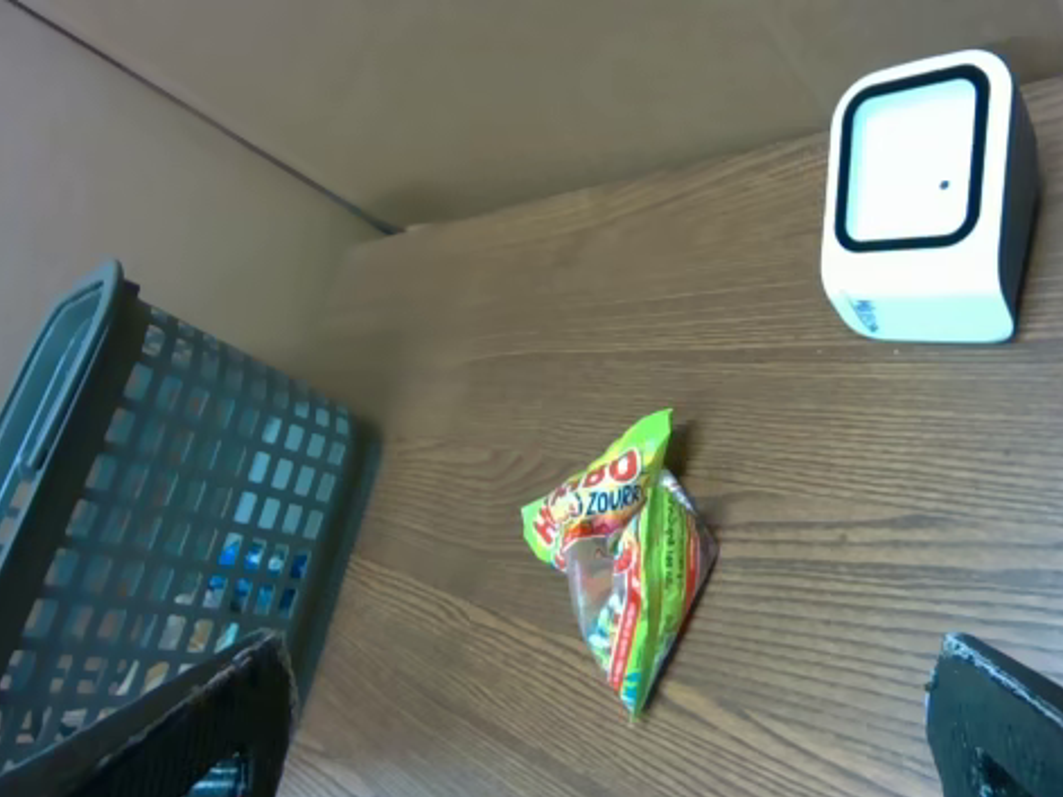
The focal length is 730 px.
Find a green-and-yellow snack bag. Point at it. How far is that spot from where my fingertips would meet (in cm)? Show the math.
Where the fingertips would meet: at (605, 672), depth ~ 9.5 cm
Green-and-yellow snack bag: at (617, 531), depth ~ 43.5 cm
Forward = object depth - fingertip depth = 43.5 - 9.5 = 34.0 cm
Right of the fingertips ~ 0.6 cm
Down from the fingertips ~ 4.2 cm
Distance = sqrt(forward**2 + right**2 + down**2) = sqrt(34.0**2 + 0.6**2 + 4.2**2) = 34.3 cm
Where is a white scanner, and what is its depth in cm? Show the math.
Location: (933, 190)
Opposite edges: (924, 339), (936, 57)
Size in pixels = sqrt((936 - 924)**2 + (339 - 57)**2) = 282 px
Actual size ~ 13.7 cm
Distance = focal length * actual size / size in pixels = 730 * 13.7 / 282 = 35.5 cm
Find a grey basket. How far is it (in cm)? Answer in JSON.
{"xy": [154, 531], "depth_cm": 57.3}
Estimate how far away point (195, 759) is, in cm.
7.4
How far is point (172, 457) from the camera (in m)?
0.586
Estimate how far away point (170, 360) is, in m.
0.587
